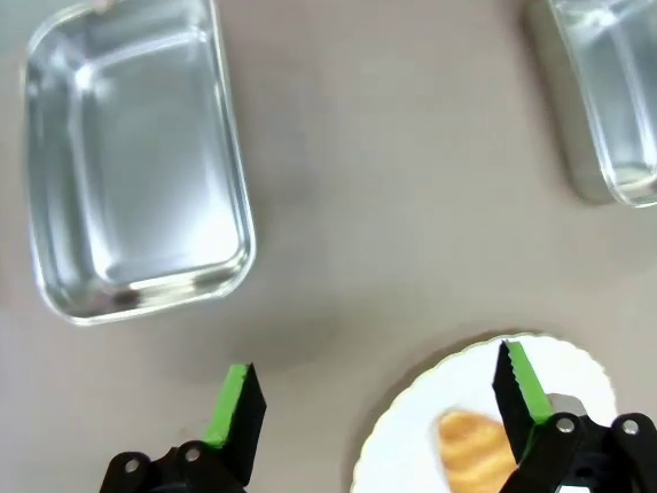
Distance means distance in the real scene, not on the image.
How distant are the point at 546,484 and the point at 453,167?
0.223m

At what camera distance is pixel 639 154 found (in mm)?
274

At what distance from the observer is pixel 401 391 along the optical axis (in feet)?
0.872

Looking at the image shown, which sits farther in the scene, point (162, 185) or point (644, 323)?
point (644, 323)

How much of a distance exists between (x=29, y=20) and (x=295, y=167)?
0.823 feet

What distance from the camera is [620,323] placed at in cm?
28.3

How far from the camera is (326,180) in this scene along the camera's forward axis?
0.846 feet

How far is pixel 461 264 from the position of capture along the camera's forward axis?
268 mm

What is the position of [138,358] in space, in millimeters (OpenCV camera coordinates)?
(-126, 73, 248)

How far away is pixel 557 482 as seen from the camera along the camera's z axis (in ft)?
0.235

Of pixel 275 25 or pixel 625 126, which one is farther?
pixel 625 126

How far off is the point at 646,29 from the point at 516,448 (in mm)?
346

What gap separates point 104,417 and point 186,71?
9.45 inches

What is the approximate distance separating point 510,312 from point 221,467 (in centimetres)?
24.0

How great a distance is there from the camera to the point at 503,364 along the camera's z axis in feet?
0.408

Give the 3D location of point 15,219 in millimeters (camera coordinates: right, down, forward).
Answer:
(-222, -19, 236)

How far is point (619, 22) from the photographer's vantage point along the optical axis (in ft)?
0.839

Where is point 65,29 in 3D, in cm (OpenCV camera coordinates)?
(-15.9, -13.0, 19.1)

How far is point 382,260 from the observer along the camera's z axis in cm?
26.2

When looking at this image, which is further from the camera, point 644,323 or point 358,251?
point 644,323

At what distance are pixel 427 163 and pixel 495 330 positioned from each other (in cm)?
12.5
